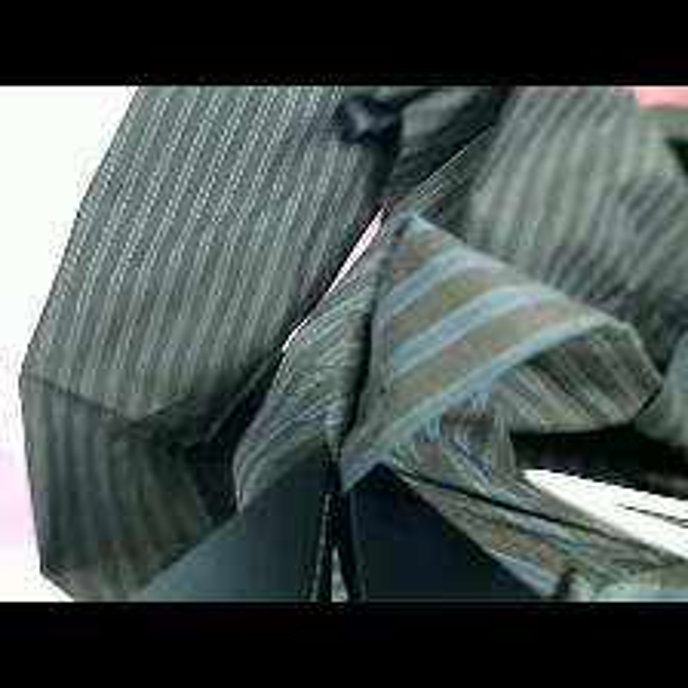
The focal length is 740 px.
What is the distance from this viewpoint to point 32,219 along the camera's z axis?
331 mm

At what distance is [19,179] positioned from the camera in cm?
32.5

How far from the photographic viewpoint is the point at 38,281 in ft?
1.110

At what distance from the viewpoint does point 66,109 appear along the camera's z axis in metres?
0.324

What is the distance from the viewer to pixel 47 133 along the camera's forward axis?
0.324 meters
